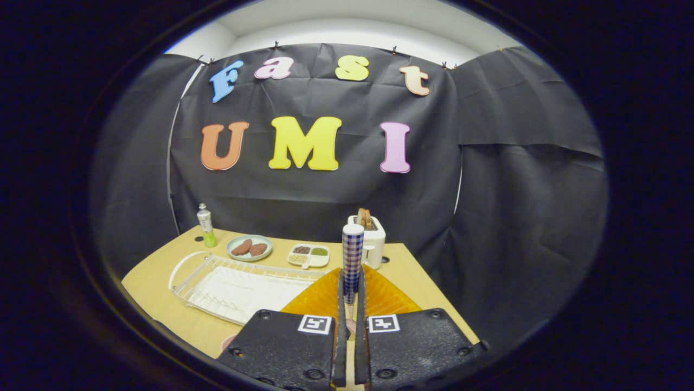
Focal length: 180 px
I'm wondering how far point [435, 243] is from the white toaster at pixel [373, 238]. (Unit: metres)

Roughly 0.625 m

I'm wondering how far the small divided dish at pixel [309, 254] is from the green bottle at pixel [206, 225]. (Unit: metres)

Roughly 0.457 m

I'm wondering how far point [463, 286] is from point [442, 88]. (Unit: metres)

Roughly 1.387 m

